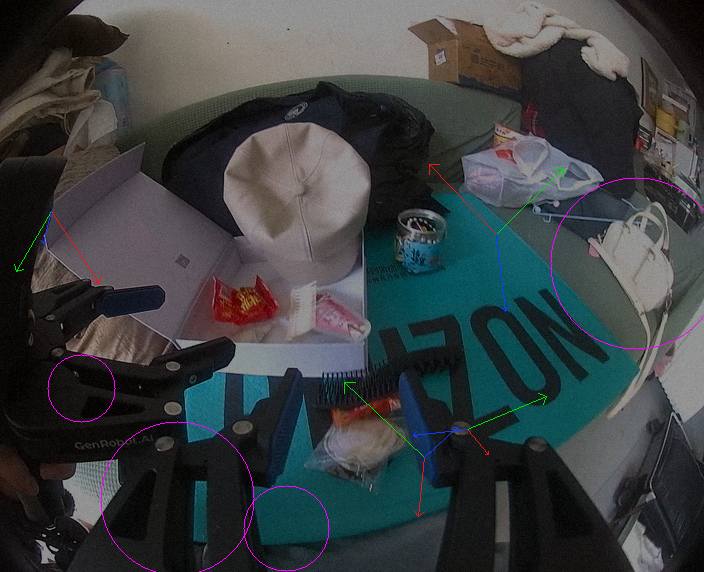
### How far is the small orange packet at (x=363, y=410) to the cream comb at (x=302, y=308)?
16.7 centimeters

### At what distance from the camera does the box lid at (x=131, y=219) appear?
28.2 centimeters

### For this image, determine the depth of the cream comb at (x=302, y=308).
35.7 centimeters

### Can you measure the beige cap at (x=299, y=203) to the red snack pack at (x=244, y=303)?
16.3 centimeters

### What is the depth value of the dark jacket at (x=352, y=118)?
41.6 centimeters

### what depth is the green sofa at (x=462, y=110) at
61.2 centimeters

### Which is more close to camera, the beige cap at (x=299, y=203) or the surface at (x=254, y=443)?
The surface at (x=254, y=443)

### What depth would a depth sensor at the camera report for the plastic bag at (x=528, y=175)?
54.6 centimeters

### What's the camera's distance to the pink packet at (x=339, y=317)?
30.1 centimeters

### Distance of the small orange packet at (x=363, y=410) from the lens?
24.5 centimeters

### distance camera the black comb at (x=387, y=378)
27.2 centimeters

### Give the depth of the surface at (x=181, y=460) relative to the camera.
6.1 centimeters

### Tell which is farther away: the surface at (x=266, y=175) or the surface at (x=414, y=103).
The surface at (x=414, y=103)

